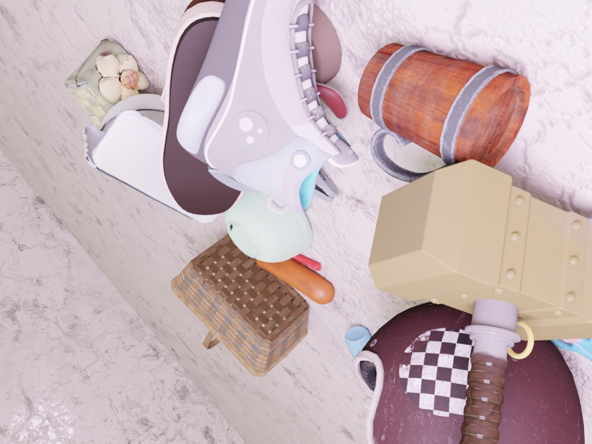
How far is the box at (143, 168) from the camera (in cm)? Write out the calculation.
Edge pixels: (84, 143), (217, 216)
Real size ≈ 21.4 cm
Apparent size = √((217 - 84)² + (216 - 143)²) = 152 px
Focal length ≈ 570 px
Depth = focal length × real size / apparent size = 570 × 21.4 / 152 = 80.2 cm
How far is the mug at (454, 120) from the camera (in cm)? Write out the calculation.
Edge pixels: (357, 97), (530, 97)
Real size ≈ 14.1 cm
Apparent size = 530 - 357 = 173 px
Depth = focal length × real size / apparent size = 570 × 14.1 / 173 = 46.5 cm
